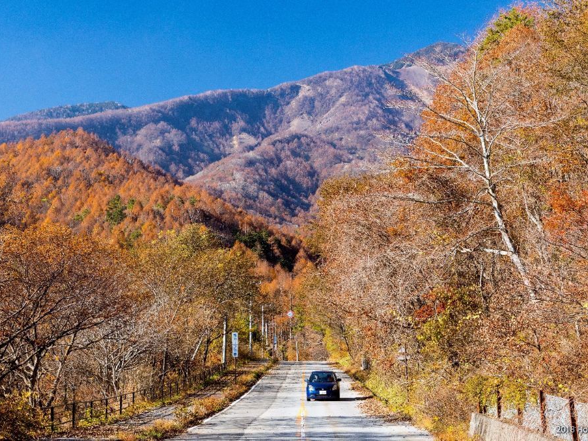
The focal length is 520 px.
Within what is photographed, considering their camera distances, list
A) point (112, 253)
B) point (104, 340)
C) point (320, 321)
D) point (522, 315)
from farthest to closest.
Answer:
point (320, 321), point (112, 253), point (104, 340), point (522, 315)

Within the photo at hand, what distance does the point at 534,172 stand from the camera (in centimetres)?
1753

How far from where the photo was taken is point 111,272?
85.9 feet

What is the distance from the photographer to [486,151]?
1402cm

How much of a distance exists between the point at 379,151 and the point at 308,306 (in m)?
39.8

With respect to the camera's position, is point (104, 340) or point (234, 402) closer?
point (104, 340)

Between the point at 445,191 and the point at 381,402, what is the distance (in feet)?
33.0

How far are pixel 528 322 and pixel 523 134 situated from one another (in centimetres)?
751

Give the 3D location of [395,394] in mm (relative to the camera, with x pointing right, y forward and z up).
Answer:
(4268, 21889, -7323)

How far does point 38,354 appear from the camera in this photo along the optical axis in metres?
14.8

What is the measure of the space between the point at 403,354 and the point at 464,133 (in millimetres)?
8600

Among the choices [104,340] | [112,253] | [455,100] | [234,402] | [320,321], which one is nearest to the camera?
[455,100]

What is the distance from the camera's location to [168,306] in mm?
32248

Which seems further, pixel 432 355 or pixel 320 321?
pixel 320 321

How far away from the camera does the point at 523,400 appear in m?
10.4

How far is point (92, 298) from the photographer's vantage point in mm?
18383

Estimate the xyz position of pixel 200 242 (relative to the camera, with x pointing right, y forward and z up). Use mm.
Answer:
(-9209, 51448, -2182)

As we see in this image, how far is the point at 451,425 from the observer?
14.2m

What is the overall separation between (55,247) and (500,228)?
19155 mm

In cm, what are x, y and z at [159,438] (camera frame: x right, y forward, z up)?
(-381, 1487, -620)

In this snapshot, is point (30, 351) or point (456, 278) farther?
point (456, 278)

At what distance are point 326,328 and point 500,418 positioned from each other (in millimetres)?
45775

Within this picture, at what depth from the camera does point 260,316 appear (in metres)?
63.6
